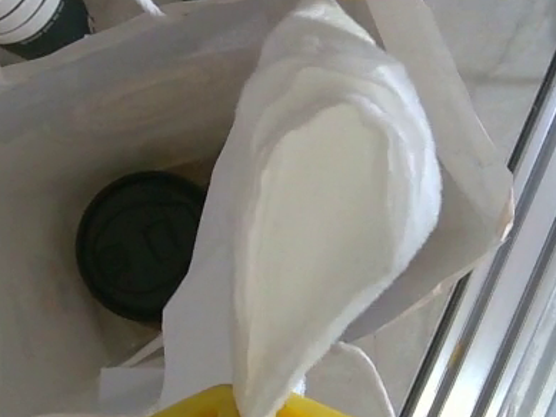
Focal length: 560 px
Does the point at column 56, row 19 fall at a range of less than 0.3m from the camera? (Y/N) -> N
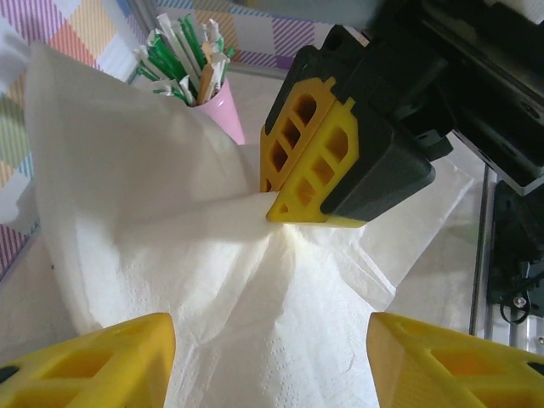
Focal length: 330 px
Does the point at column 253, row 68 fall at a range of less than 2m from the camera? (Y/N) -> Y
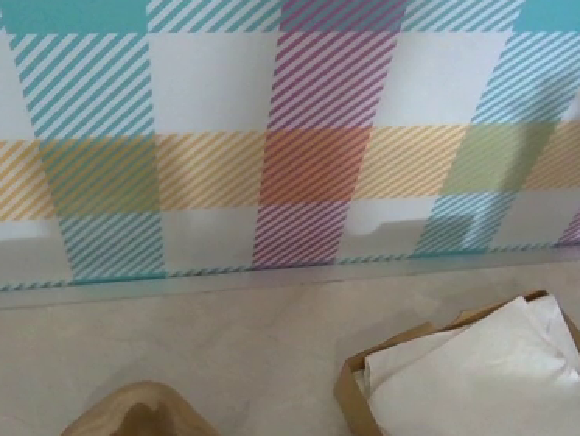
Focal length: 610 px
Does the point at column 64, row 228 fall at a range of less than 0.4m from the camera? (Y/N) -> N
